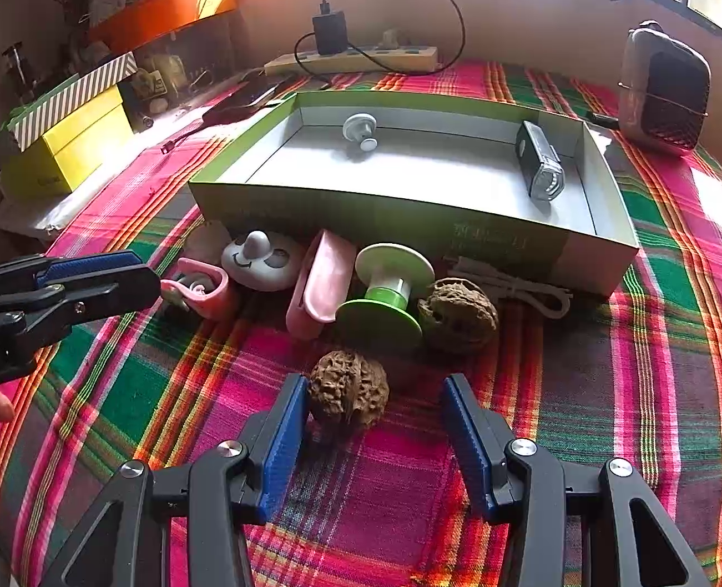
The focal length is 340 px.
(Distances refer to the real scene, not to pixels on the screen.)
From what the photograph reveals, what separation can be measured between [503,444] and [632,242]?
11.6 cm

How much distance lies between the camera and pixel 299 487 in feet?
0.355

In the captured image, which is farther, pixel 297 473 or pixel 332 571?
pixel 297 473

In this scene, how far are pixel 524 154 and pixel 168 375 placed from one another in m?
0.252

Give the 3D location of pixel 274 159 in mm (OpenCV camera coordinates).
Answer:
(-69, -106, 249)

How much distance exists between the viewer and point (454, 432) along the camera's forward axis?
97 millimetres

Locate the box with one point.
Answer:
[386,213]

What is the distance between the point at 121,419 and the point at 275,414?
0.104m

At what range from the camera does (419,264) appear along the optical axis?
131mm

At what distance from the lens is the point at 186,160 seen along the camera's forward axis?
0.942 ft

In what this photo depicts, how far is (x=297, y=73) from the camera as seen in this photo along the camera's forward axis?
420 millimetres

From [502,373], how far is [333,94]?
24.9 cm

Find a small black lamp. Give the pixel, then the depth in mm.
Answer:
[539, 166], 173 mm

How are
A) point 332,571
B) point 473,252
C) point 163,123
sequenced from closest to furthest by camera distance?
1. point 332,571
2. point 473,252
3. point 163,123

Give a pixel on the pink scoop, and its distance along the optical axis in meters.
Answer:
(319, 285), 0.135 meters

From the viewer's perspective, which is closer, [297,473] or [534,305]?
[297,473]

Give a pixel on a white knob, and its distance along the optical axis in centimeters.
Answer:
[359, 130], 23.5 centimeters

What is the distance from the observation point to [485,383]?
0.126 metres

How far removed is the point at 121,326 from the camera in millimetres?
165

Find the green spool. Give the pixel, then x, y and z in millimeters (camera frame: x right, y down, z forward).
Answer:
(386,291), at (10, -1, 129)

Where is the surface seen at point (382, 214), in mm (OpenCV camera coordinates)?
(10, -36, 153)

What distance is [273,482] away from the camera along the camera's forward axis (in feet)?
0.240
